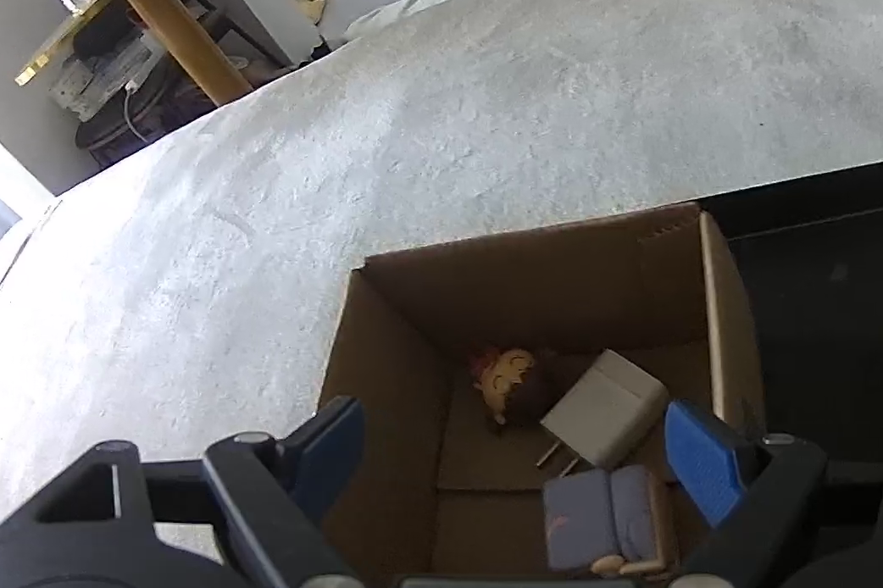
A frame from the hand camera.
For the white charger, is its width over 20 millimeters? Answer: Yep
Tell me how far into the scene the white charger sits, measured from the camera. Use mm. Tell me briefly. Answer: 266 millimeters, roughly.
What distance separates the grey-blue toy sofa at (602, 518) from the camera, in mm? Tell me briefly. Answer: 222 millimeters or so.
